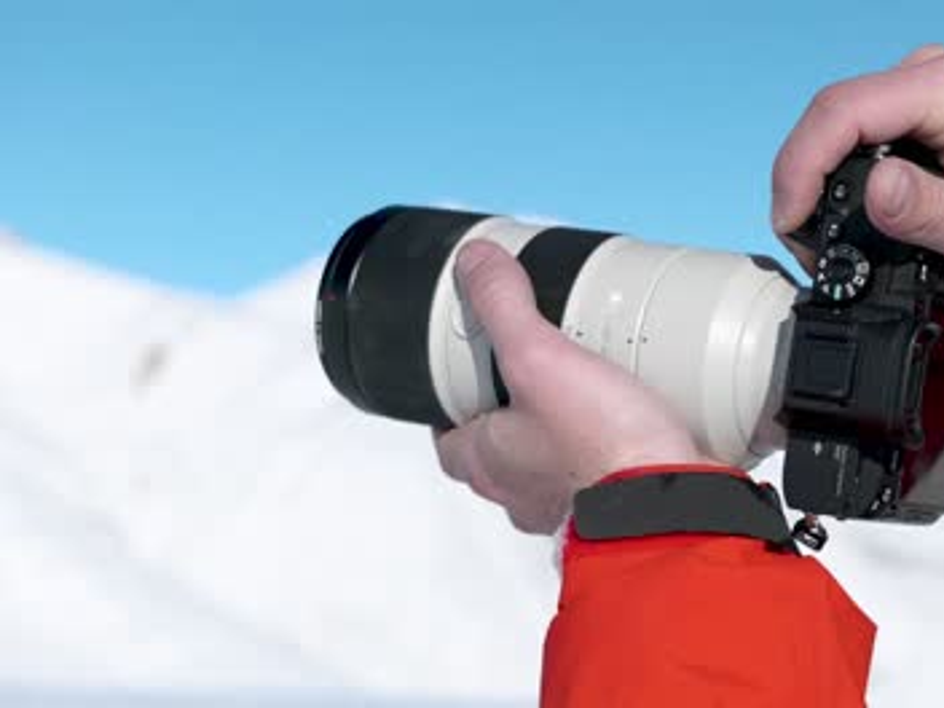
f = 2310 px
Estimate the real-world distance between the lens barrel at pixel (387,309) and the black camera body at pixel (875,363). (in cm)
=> 23.3
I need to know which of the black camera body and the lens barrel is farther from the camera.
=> lens barrel
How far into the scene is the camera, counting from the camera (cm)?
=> 86.2
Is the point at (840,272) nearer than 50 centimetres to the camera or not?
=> No.
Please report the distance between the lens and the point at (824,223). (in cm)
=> 78.8
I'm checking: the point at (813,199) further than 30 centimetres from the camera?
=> Yes.
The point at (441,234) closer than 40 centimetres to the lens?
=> No.
